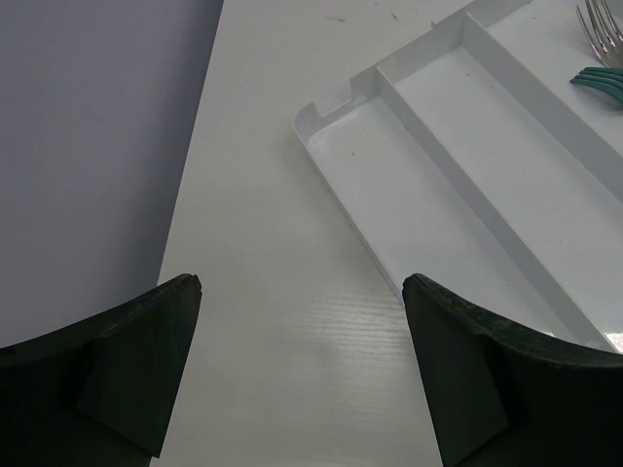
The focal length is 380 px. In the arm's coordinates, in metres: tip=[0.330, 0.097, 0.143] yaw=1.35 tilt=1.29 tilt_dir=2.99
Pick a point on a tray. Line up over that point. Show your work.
Tray: at (472, 167)
Going straight down, the gripper lands at: (349, 330)
Offset right in the picture ≈ 0.096 m
Offset up in the picture ≈ 0.112 m
Picture right, in the arm's axes = (cos(yaw), sin(yaw)) = (cos(1.35), sin(1.35)) = (0.219, 0.976)
Picture up, in the arm's axes = (-sin(yaw), cos(yaw)) = (-0.976, 0.219)
Move = offset right * picture right + offset up * picture up = 0.096 * (0.219, 0.976) + 0.112 * (-0.976, 0.219) = (-0.088, 0.118) m
New position = tip + move = (0.330, 0.097) + (-0.088, 0.118) = (0.242, 0.215) m
Distance to move = sqrt((-0.088)^2 + 0.118^2) = 0.147 m
Lined up before moving (within 0.02 m)? 0.147 >= 0.02, so no
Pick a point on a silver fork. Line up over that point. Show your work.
Silver fork: at (608, 46)
Going straight down, the gripper lands at: (349, 330)
Offset right in the picture ≈ 0.201 m
Offset up in the picture ≈ 0.194 m
Picture right, in the arm's axes = (cos(yaw), sin(yaw)) = (cos(1.35), sin(1.35)) = (0.219, 0.976)
Picture up, in the arm's axes = (-sin(yaw), cos(yaw)) = (-0.976, 0.219)
Move = offset right * picture right + offset up * picture up = 0.201 * (0.219, 0.976) + 0.194 * (-0.976, 0.219) = (-0.145, 0.239) m
New position = tip + move = (0.330, 0.097) + (-0.145, 0.239) = (0.185, 0.336) m
Distance to move = sqrt((-0.145)^2 + 0.239^2) = 0.280 m
Lined up before moving (within 0.02 m)? 0.280 >= 0.02, so no
